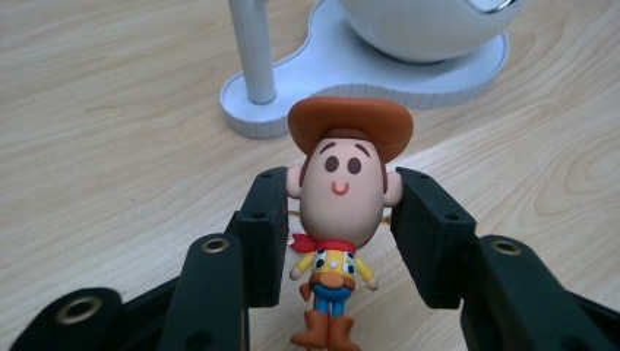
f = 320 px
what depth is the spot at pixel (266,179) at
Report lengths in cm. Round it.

10cm

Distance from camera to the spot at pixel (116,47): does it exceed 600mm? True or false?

false

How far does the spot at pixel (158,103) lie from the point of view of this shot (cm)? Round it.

24cm

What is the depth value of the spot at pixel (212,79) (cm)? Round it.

25cm

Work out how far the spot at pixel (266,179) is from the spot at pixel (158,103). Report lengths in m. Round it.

0.18m

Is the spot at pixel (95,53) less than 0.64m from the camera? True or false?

true

